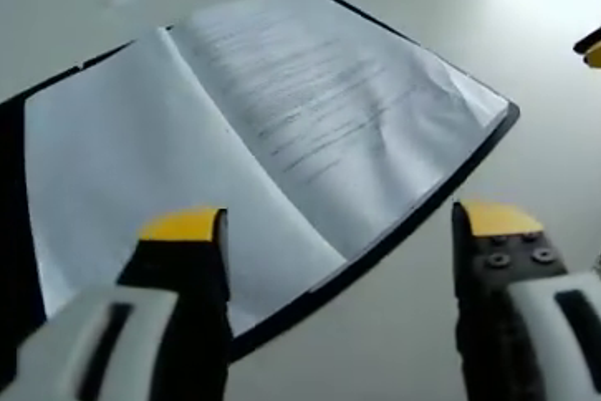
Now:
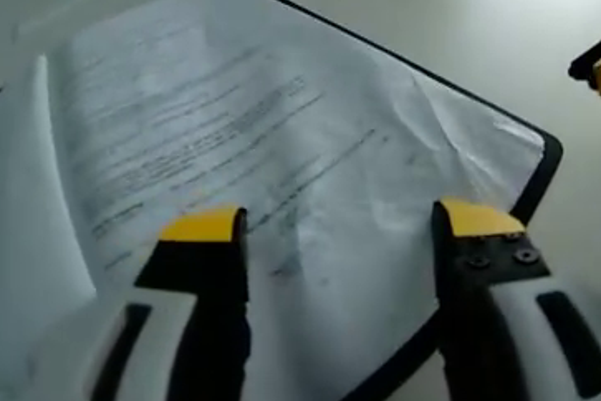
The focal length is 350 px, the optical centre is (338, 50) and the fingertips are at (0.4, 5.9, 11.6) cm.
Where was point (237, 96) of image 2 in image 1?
[334, 63]
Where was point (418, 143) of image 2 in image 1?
[443, 91]
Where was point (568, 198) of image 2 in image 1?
[521, 144]
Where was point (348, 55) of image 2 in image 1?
[400, 45]
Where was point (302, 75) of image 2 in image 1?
[373, 54]
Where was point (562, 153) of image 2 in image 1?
[521, 114]
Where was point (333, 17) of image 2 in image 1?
[385, 20]
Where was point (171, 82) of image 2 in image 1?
[288, 50]
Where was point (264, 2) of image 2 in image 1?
[338, 5]
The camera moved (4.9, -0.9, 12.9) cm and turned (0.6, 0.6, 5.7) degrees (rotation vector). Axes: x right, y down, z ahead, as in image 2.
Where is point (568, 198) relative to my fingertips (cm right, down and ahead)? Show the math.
In image 1: (521, 144)
Lens distortion: too large to triangulate
Depth by eye ~ 12.2 cm
Right of the camera ~ 10.4 cm
Down from the camera ~ 6.7 cm
From the fingertips = (right, down, depth) - fingertips = (10.4, 6.7, 12.2) - (0.4, 5.9, 11.6) = (10.0, 0.8, 0.6) cm
Would the fingertips close on that exact spot? no
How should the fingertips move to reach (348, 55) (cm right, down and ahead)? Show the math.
In image 1: (400, 45)
Lens distortion: small
With the camera's turn undone = (400, 45) rotated by (-0.6, -0.6, -5.7) degrees = (396, 43)
Disparity in x = 396 - 348 = 48 px
Pixels from centre = 396 - 338 = 58 px
Depth = (focal length * move right - pixels from centre * move ahead) / disparity = (350 * 4.9 - 58 * 12.9) / 48 = (1715 - 748.2) / 48 = 966.8 / 48 = 20.1 cm
Right of the camera = (x - centre x) * depth / focal length = (348 - 338) * 20.1 / 350 = 0.6 cm
Down from the camera = (y - centre y) * depth / focal length = (55 - 50) * 20.1 / 350 = 0.3 cm
From the fingertips = (right, down, depth) - fingertips = (0.6, 0.3, 20.1) - (0.4, 5.9, 11.6) = (0.2, -5.6, 8.5) cm
Would the fingertips close on that exact spot? no
